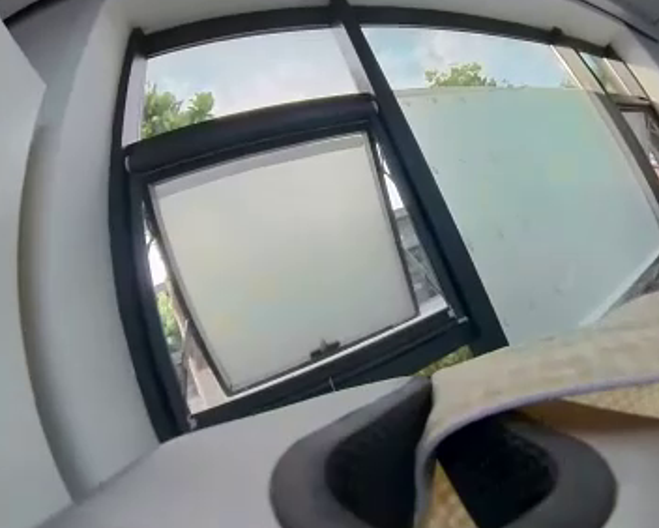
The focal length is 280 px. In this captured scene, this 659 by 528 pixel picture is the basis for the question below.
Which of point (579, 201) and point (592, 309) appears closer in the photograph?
point (592, 309)

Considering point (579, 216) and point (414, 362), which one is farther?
point (579, 216)

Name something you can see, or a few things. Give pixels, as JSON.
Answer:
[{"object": "yellow cloth", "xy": [633, 364]}]

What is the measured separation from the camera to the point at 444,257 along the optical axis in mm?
789

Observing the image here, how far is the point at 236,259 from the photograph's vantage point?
945 millimetres

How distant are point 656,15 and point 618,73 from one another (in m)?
1.307

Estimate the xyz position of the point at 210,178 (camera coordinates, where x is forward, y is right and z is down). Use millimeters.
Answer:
(959, -409, -275)

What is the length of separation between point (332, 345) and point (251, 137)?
0.701 metres

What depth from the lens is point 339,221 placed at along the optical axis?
0.975 metres

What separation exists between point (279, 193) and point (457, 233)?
60.4 cm

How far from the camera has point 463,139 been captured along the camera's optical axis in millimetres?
1002

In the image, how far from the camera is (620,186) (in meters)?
1.019

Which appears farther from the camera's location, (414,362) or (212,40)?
(212,40)

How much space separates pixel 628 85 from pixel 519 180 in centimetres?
212.6

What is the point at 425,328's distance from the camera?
2.504 ft

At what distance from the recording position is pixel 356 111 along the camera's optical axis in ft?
2.955

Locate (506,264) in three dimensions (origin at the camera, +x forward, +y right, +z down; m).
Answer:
(0.884, 0.629, 0.012)

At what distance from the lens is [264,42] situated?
41.88 inches
